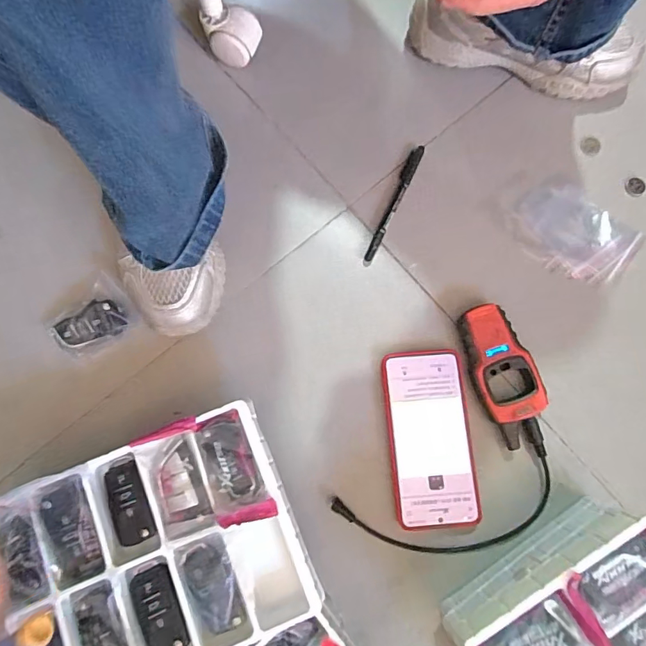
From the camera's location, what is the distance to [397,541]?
41.8cm

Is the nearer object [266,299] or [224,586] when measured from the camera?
[224,586]

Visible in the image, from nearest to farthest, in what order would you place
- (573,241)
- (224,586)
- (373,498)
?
(224,586) < (373,498) < (573,241)

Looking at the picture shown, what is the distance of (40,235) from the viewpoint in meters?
0.48

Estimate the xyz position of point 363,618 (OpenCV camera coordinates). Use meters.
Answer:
(0.035, 0.262, 0.405)

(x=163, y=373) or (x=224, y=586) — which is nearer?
(x=224, y=586)

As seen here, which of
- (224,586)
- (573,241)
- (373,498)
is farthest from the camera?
(573,241)

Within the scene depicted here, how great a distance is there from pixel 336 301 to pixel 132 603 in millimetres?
314

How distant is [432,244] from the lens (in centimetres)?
48.1

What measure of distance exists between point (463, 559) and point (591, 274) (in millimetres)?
310

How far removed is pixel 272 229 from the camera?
0.49 m

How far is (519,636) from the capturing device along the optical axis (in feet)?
1.09

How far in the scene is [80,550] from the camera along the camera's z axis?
364 mm

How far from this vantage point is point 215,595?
1.162 feet

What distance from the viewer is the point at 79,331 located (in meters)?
0.45

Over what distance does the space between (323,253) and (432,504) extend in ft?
0.88

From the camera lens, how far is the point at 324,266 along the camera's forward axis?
48.4 cm

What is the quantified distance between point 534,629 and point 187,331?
37.2 cm

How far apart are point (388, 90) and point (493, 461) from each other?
0.42 metres

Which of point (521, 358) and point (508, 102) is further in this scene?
point (508, 102)

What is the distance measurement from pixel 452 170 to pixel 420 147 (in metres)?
0.04

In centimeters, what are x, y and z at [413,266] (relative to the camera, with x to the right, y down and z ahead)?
(9.5, -5.9, 47.7)

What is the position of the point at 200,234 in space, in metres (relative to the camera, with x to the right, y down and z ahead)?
(-0.100, -0.073, 0.374)
